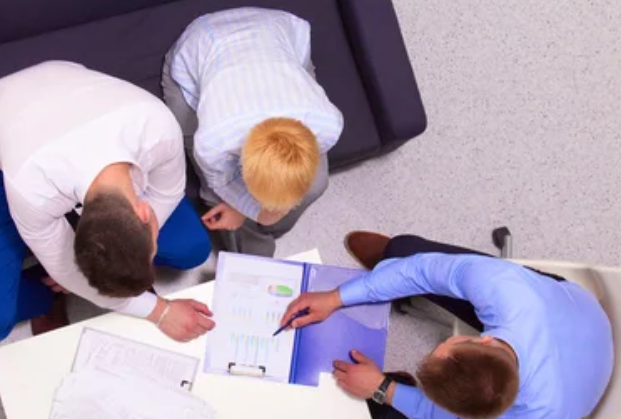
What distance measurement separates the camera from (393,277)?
225 cm

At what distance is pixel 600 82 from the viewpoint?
314cm

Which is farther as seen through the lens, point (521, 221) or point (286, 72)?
point (521, 221)

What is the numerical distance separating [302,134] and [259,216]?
16.1 inches

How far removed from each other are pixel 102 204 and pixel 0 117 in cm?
47

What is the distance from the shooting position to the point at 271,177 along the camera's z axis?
6.37ft

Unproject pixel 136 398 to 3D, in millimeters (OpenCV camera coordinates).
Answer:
(-436, 471, 2135)

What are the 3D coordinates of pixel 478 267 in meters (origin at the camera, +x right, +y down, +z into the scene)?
(0.42, 0.15, 2.17)

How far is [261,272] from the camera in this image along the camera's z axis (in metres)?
2.26

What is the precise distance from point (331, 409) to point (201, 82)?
0.91 meters

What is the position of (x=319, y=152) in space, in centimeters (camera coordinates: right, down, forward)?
(2, -14, 209)

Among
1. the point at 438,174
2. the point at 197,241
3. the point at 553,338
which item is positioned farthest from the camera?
the point at 438,174

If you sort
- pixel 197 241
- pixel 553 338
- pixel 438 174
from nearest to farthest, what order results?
1. pixel 553 338
2. pixel 197 241
3. pixel 438 174

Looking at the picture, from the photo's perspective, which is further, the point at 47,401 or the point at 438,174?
the point at 438,174

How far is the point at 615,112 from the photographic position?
3.13 m

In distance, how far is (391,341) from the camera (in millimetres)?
2931

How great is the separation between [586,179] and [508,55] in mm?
518

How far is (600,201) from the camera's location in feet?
10.1

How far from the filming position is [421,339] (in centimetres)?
292

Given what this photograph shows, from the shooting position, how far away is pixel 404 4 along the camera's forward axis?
3.07m

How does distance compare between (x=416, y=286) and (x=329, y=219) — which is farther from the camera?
(x=329, y=219)

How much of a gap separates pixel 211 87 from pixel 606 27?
1.73m

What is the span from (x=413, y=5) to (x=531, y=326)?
1.40 meters
